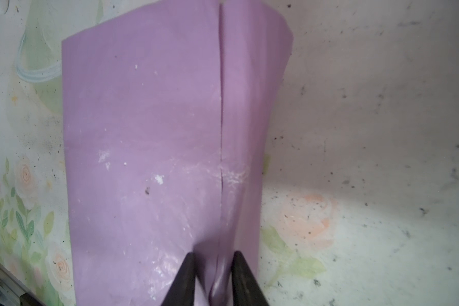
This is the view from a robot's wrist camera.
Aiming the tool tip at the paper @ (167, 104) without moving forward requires two centimetres left and seven centimetres up.
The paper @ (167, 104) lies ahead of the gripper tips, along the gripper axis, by three centimetres.
